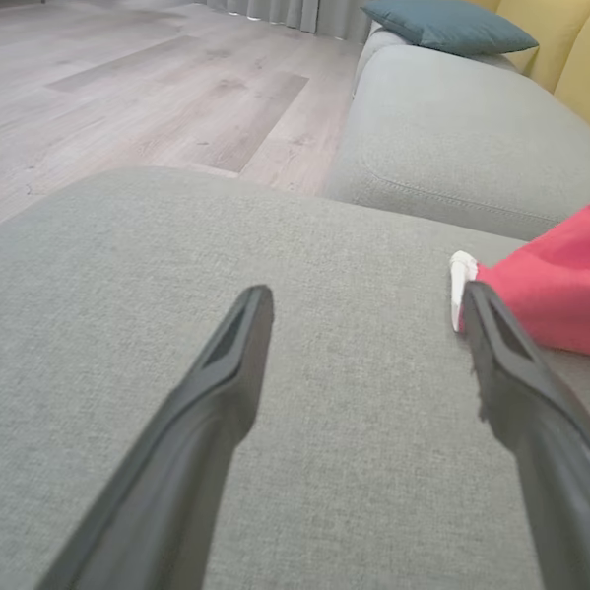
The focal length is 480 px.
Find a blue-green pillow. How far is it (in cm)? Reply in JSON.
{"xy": [445, 25], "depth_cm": 159.2}
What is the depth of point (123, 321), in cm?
26.7
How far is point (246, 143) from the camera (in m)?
1.479
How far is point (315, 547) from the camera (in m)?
0.187
